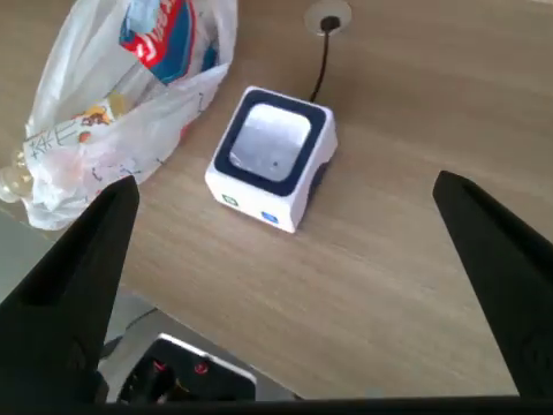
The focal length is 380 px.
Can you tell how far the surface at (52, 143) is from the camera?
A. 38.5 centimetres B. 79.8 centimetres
A
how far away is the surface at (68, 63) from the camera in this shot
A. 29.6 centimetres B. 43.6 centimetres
B
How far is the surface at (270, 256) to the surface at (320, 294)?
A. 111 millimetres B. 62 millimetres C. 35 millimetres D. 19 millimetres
B
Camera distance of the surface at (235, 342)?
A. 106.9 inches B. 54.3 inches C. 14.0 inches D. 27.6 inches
C
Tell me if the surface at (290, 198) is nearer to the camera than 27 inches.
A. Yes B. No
A
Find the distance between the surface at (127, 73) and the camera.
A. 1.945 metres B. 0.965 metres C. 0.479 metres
C
